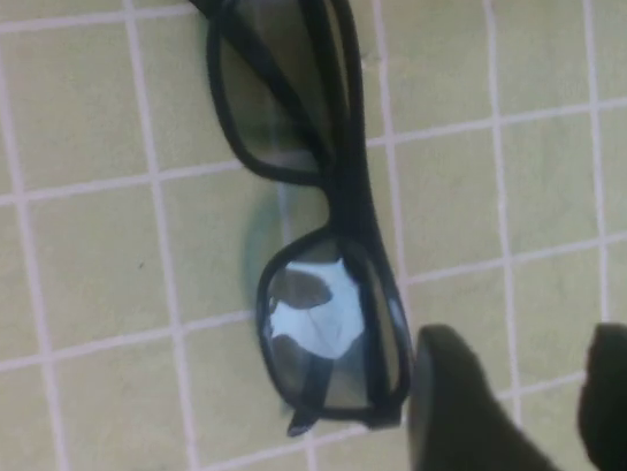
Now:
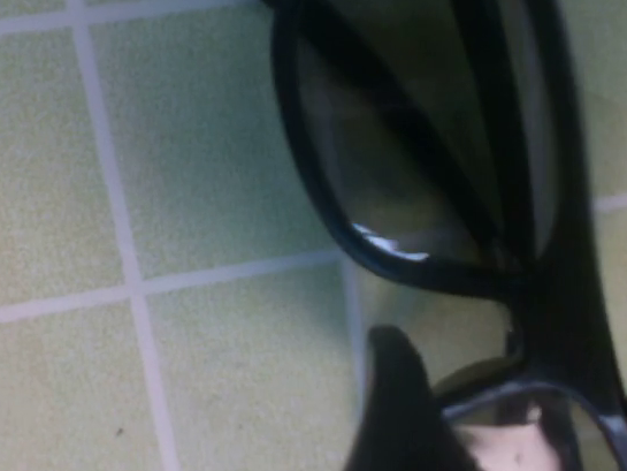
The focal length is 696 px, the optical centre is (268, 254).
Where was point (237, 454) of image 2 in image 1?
[212, 284]
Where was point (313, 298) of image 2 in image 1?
[260, 190]
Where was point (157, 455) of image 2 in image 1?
[163, 281]
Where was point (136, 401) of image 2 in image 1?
[152, 246]
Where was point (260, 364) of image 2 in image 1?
[227, 229]
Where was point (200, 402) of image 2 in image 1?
[191, 250]
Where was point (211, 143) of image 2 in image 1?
[202, 93]
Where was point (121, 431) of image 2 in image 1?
[142, 265]
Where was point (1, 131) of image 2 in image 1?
[82, 78]
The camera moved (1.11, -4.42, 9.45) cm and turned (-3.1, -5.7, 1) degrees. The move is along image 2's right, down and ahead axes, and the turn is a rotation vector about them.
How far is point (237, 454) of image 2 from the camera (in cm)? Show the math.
Same point in image 1: (212, 284)
Lens distortion: small
Corrected for the turn = (212, 284) rotated by (3.1, 5.7, -1) degrees = (282, 247)
Parallax in y = 247 − 454 = -207 px
Pixels from centre = 247 − 254 = -7 px
Depth = (focal length × move down − pixels from centre × move ahead) / parallax = (696 × (-4.42) − (-7) × 9.45) / (-207) = (-3076.32 − (-66.15)) / (-207) = -3010.17 / (-207) = 14.5 cm
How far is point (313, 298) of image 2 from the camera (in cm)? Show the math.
Same point in image 1: (260, 190)
Lens distortion: small
Corrected for the turn = (260, 190) rotated by (3.1, 5.7, -1) degrees = (328, 151)
Parallax in y = 151 − 298 = -147 px
Pixels from centre = 151 − 254 = -103 px
Depth = (focal length × move down − pixels from centre × move ahead) / parallax = (696 × (-4.42) − (-103) × 9.45) / (-147) = (-3076.32 − (-973.35)) / (-147) = -2102.97 / (-147) = 14.3 cm
